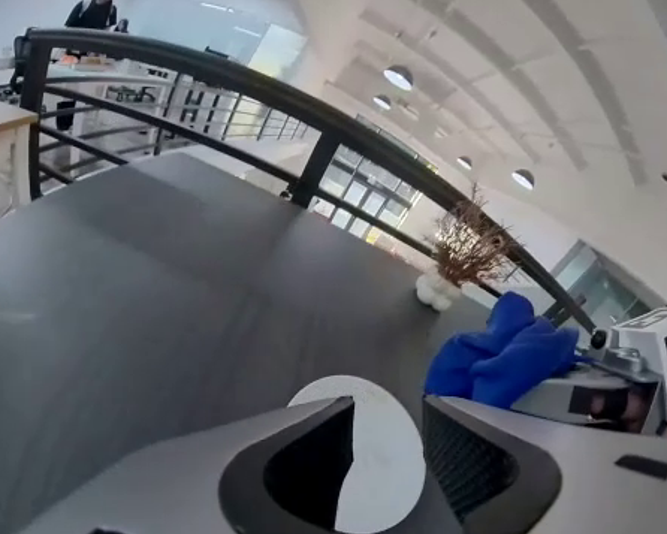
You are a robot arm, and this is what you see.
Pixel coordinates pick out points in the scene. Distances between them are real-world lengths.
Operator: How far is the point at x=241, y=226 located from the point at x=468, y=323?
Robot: 59.3 cm
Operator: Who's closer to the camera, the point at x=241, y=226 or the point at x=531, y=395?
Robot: the point at x=531, y=395
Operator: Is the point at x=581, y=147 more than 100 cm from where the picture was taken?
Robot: yes
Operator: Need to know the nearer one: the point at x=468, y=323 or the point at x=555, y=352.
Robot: the point at x=555, y=352
